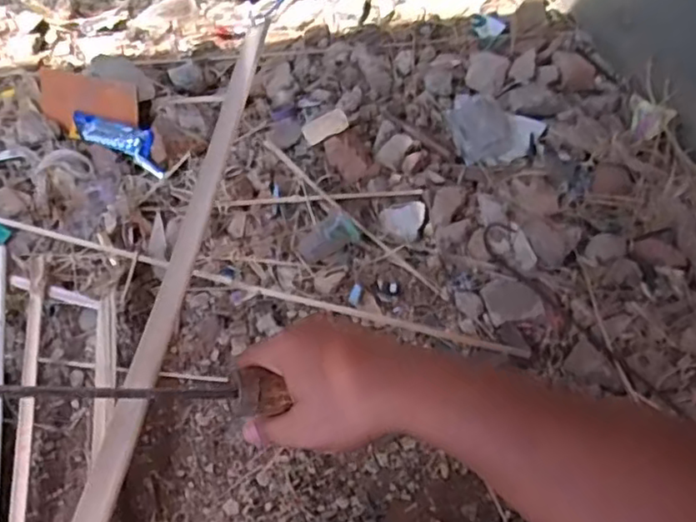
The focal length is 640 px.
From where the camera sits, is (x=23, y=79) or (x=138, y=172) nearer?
(x=138, y=172)

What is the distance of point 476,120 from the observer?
114.2 cm

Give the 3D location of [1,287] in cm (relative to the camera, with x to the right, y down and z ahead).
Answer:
(-51.6, 3.9, 93.2)

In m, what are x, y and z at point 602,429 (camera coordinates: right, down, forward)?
(0.126, 0.083, 0.318)

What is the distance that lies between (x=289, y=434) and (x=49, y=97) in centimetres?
95.6

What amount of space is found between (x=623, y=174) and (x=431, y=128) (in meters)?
0.338

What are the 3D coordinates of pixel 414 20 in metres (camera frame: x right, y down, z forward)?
(0.140, -0.505, 1.341)

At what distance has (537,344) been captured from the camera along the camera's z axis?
2.953ft

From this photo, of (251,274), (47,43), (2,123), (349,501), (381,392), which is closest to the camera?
(381,392)

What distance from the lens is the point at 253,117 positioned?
45.76 inches

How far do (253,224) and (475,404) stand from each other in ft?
2.395

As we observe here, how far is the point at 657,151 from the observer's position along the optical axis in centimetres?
108.3

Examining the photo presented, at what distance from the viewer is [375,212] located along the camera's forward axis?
1022 mm

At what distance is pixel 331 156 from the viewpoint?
1.084 m

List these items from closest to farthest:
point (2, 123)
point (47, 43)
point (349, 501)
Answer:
point (349, 501), point (2, 123), point (47, 43)

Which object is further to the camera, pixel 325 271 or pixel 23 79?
pixel 23 79

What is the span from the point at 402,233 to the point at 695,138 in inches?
20.98

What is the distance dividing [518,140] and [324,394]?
84.5 cm

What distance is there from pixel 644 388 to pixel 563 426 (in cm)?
56.6

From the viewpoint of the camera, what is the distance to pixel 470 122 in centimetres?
113.9

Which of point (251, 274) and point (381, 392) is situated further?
point (251, 274)

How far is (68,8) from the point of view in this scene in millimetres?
1373

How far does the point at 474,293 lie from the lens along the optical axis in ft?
3.134
